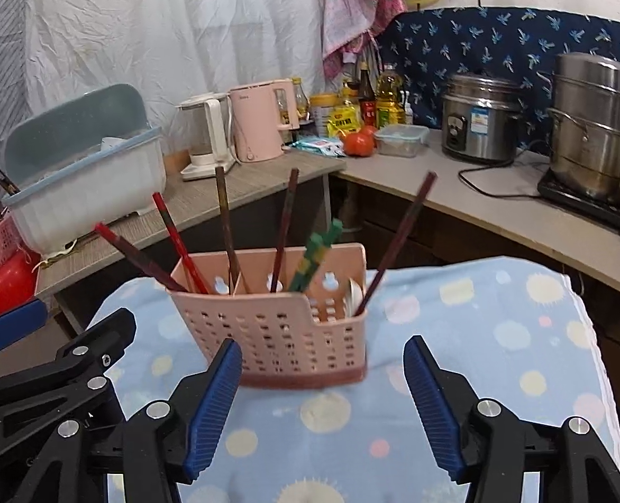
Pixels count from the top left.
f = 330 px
1. Depth ordering question: the spot at pixel 480,388 in front of the spot at pixel 181,213 relative to the camera? Reply YES or NO.
YES.
2. Taking 200 centimetres as the threshold, is the spot at pixel 375,205 beyond it from the camera? Reply YES or NO.
NO.
3. Which is nearer to the camera, would you say: the spot at pixel 383,128 or the spot at pixel 216,150?
The spot at pixel 216,150.
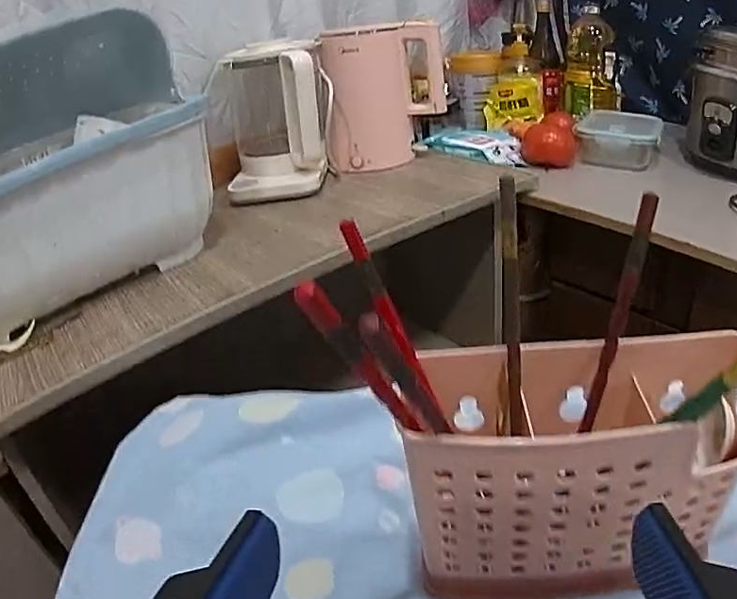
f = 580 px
4. Depth ordering question: the spot at pixel 96,413 in front of the spot at pixel 331,364 relative to the camera? Reply YES or NO.
YES.
5. Taking 30 centimetres as the threshold, is the spot at pixel 210,321 beyond it from the camera? Reply YES or NO.
YES.
6. Which is nearer to the camera, would you say: the spot at pixel 702,143 or the spot at pixel 488,495?
The spot at pixel 488,495.
